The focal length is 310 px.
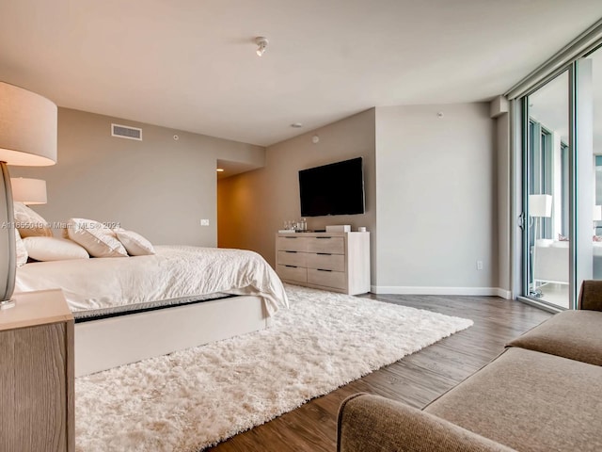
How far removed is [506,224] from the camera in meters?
4.13

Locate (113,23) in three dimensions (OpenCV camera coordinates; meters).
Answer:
(-1.55, -1.68, 2.60)

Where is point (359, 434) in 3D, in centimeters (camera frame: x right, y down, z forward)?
(10, 37, 56)

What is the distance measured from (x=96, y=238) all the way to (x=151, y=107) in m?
2.79

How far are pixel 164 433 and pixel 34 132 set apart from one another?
4.40 ft

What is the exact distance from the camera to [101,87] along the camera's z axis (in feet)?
12.2

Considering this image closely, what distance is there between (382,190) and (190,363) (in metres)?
3.40

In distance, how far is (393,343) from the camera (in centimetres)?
246

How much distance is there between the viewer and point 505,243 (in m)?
4.13

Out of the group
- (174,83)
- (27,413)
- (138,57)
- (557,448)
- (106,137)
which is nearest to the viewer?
(557,448)

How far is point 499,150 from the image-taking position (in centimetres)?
427

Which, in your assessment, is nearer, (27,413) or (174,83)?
(27,413)

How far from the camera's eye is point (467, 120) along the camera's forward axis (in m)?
4.36

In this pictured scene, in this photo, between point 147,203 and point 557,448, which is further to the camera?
point 147,203

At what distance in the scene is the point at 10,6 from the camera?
2.38m

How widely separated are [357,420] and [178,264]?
6.62 feet

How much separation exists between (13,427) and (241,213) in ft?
20.7

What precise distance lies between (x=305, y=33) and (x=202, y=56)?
106cm

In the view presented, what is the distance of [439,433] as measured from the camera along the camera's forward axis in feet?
1.63

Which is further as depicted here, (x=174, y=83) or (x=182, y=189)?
(x=182, y=189)

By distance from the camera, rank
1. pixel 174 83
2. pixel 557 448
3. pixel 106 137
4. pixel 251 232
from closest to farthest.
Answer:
pixel 557 448 → pixel 174 83 → pixel 106 137 → pixel 251 232

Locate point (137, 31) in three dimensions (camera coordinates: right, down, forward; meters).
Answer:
(-1.41, -1.68, 2.71)

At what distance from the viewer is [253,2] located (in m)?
2.39
